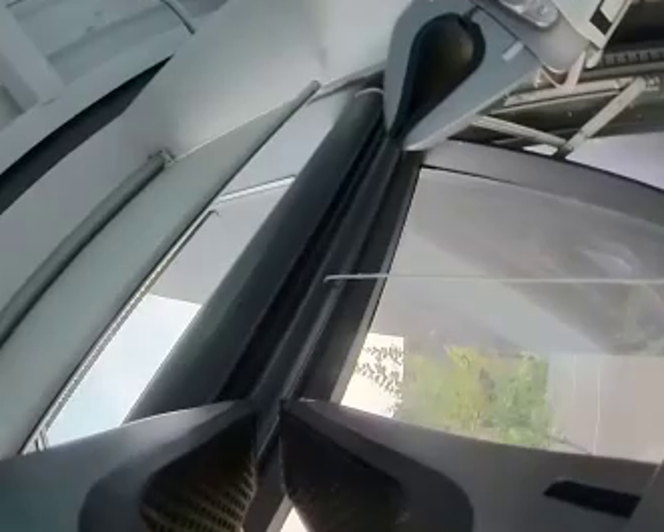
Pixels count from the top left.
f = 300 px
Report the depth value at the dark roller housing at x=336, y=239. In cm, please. It's roughly 26.5 cm from the lens.
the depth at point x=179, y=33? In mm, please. Depth: 928 mm.
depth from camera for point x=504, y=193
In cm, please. 41.2 cm from the camera.
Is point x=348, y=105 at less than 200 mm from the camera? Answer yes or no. No.
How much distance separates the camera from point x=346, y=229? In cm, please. Roughly 27.5 cm from the viewpoint.
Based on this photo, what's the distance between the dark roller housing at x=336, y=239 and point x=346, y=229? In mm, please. They're about 17 mm apart.
